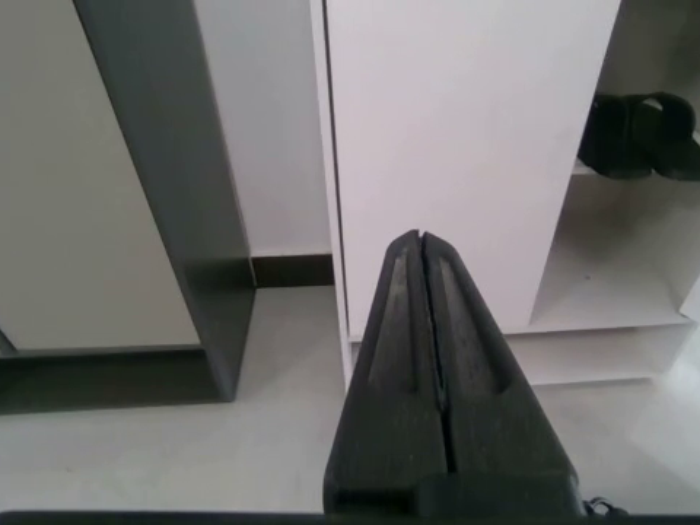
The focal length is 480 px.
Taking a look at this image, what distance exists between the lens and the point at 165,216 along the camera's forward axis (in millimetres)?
516

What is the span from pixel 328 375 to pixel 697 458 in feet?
1.792

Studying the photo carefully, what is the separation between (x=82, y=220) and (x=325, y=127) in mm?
272

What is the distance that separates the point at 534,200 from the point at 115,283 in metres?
0.475

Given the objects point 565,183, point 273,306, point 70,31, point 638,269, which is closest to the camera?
point 70,31

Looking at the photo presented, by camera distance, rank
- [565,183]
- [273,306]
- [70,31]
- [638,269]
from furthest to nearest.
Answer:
[273,306], [638,269], [565,183], [70,31]

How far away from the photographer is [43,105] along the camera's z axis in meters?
0.432

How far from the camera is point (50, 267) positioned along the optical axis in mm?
552

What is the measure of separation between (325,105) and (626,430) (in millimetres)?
624

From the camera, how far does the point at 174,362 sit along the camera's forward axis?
74.3 centimetres

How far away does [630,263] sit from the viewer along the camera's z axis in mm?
723

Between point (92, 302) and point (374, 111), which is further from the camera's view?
point (92, 302)

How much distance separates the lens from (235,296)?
0.772 meters

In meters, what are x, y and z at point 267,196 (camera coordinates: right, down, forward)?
(-0.137, -0.110, 0.811)

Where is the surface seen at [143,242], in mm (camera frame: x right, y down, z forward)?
(-220, -21, 528)

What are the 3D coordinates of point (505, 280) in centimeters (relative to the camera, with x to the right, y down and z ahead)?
(18.9, 2.2, 58.1)

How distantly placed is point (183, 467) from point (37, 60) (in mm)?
518

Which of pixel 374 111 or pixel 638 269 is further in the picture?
pixel 638 269

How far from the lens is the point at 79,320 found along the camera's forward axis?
0.607m

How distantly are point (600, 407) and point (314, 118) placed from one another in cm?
61.2

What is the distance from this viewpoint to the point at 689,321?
64.0 cm

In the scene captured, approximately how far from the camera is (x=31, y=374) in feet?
2.452

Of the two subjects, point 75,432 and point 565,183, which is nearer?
point 565,183
